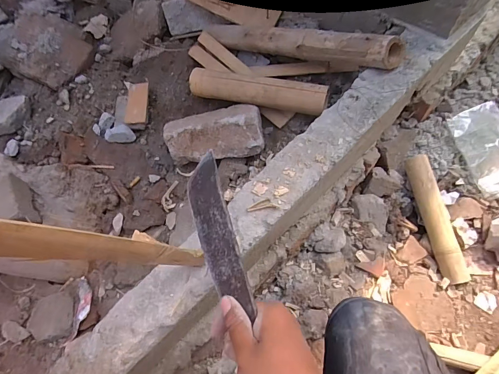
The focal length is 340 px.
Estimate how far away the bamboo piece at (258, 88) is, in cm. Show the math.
Edges: (189, 79), (326, 101)
Real span ≈ 26.8 cm
Span in pixels = √((326 - 189)² + (101 - 79)²) = 139 px
Distance from the camera = focal length × real span / span in pixels = 340 × 26.8 / 139 = 65.6 cm
